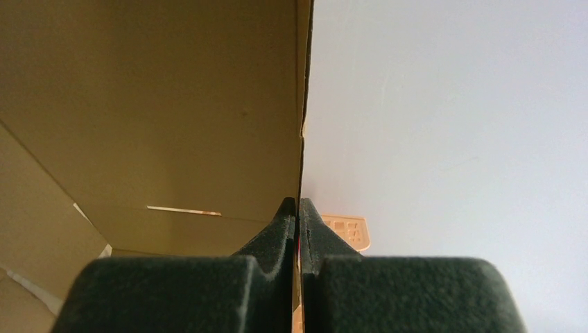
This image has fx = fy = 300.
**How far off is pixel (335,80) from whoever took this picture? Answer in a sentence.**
Its depth is about 44.4 cm.

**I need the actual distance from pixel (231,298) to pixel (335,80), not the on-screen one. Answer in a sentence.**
They're about 44.2 cm apart.

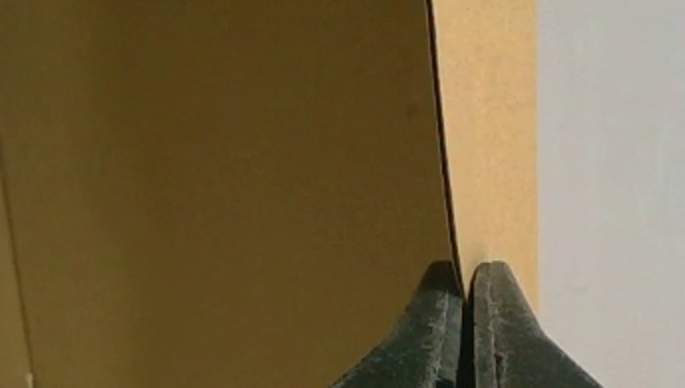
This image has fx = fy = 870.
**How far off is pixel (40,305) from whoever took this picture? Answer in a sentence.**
Its depth is about 27.2 cm.

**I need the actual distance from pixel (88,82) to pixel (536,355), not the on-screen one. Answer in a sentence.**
They're about 17.5 cm apart.

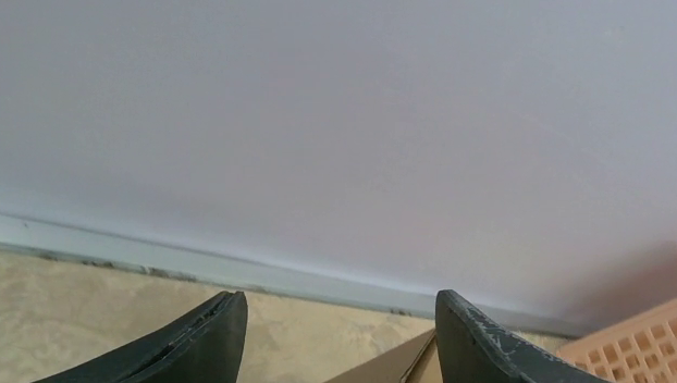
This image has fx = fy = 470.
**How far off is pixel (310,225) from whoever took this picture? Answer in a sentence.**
Its depth is about 39.3 cm.

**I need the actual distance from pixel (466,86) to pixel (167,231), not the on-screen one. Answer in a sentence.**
They're about 24.5 cm apart.

